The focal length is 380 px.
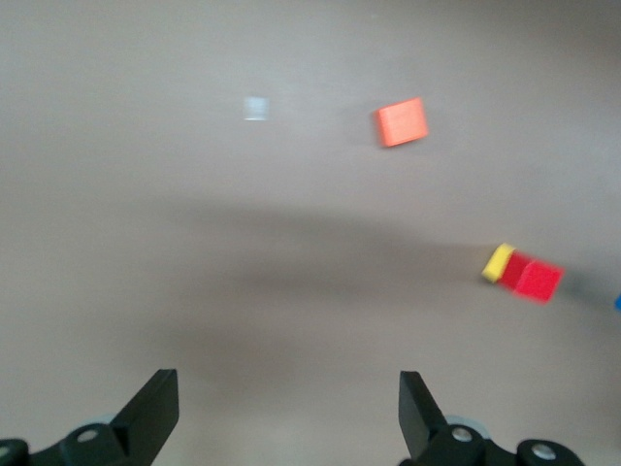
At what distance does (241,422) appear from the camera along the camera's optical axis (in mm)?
629

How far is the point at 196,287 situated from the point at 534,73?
0.56 meters

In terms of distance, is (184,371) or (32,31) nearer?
(32,31)

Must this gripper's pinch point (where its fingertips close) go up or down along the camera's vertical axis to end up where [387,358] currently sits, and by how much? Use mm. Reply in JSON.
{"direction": "down", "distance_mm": 134}

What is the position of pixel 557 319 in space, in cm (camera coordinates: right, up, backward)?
(39.3, -13.3, -60.0)

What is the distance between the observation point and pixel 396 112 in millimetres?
467

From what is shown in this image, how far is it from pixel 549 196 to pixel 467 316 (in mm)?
218

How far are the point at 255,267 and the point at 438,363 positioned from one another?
33.6 centimetres

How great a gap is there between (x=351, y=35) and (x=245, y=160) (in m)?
0.21

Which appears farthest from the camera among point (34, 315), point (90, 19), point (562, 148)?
point (34, 315)

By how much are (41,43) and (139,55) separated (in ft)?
0.40

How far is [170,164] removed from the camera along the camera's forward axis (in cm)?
51.9

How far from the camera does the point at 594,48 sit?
499mm

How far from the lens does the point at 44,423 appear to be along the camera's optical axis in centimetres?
61.7

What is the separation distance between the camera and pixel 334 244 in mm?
556

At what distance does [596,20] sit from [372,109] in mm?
312

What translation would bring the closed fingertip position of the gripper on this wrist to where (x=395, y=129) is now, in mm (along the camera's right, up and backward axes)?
(114, 198, -311)

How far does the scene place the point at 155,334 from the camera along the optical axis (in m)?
0.58

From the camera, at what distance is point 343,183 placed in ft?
1.75

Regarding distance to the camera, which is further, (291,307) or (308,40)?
(291,307)

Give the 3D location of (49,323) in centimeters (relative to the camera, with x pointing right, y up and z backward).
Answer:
(-40.7, -13.3, -57.3)

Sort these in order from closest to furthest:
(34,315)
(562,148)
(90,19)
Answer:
(90,19) → (562,148) → (34,315)

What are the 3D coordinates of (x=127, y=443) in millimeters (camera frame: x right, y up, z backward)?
(-56, -62, -112)

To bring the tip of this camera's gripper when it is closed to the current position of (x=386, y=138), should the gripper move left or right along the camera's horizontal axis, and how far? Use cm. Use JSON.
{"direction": "right", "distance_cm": 10.4}

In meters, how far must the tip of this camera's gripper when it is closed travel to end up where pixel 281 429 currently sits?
0.54

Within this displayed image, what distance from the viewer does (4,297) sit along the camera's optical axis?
560mm
